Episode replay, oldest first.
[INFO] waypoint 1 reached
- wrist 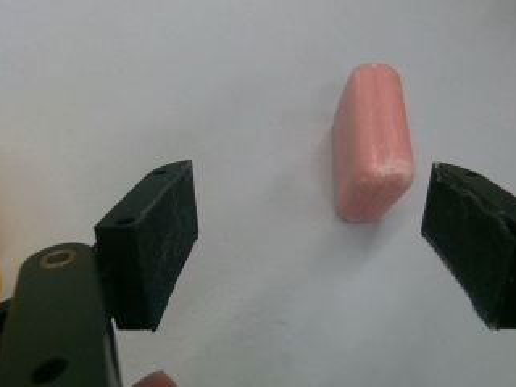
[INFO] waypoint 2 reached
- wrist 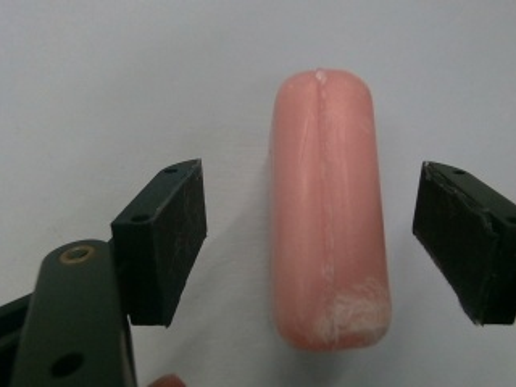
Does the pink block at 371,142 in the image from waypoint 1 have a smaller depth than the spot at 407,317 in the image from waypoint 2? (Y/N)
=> N
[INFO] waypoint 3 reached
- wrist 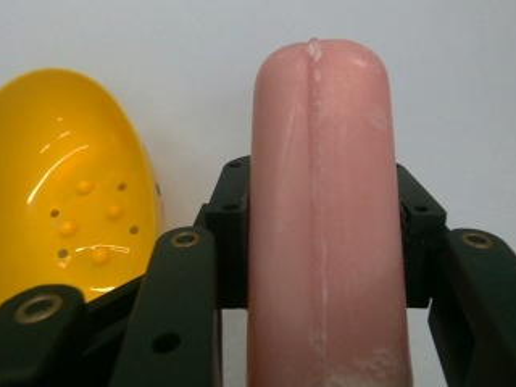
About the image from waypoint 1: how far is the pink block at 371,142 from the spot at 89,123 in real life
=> 174 millimetres
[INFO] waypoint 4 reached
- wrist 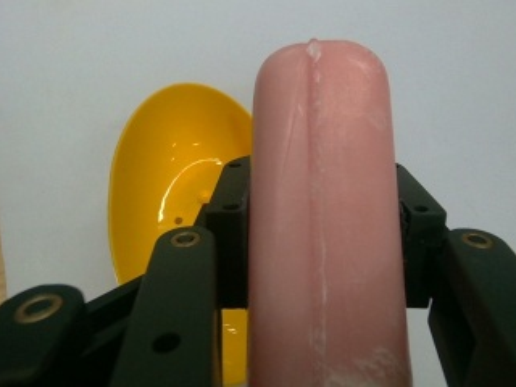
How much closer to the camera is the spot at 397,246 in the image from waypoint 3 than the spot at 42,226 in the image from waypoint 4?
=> 123 millimetres
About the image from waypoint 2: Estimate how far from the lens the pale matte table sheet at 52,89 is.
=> 159 millimetres
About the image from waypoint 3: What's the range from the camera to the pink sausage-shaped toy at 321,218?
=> 72 millimetres
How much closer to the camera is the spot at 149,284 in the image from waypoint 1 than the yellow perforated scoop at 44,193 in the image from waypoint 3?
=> 91 millimetres
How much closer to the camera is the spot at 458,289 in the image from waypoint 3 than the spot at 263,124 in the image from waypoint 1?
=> 170 millimetres
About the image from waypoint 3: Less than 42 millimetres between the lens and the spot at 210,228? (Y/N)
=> N
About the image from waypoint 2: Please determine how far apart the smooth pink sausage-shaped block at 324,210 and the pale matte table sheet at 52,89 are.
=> 137 millimetres
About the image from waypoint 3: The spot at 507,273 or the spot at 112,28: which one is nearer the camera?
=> The spot at 507,273
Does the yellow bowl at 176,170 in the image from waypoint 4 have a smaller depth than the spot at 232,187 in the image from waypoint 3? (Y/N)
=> N
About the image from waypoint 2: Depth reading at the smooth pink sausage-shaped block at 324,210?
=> 87 millimetres
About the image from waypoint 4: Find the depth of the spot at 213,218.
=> 80 millimetres
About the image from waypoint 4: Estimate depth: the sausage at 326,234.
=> 71 millimetres
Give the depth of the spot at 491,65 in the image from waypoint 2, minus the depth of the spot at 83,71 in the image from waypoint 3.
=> -69 millimetres
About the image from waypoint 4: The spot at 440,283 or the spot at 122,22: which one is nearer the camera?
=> The spot at 440,283
